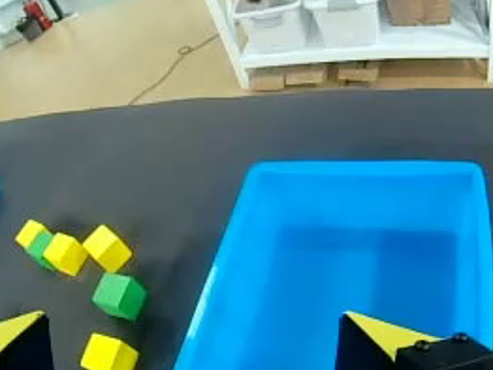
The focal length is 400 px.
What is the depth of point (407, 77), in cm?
141.6
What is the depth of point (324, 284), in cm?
28.3
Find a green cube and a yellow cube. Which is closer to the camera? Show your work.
Green cube: pixel (117, 295), depth: about 31.8 cm
Yellow cube: pixel (110, 357), depth: about 27.7 cm
Comparison: 27.7 < 31.8
Closer to the camera: yellow cube
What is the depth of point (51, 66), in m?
2.992
